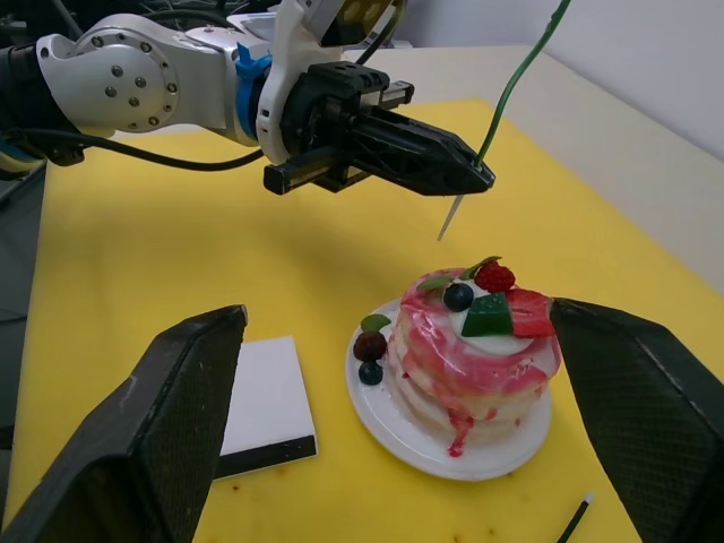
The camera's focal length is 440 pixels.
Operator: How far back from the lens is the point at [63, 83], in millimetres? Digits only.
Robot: 236
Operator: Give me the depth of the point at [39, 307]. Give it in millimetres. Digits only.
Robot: 284
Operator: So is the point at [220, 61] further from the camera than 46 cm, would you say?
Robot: No.
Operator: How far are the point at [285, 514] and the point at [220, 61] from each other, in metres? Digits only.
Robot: 0.24
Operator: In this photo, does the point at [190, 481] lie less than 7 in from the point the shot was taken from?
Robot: Yes.
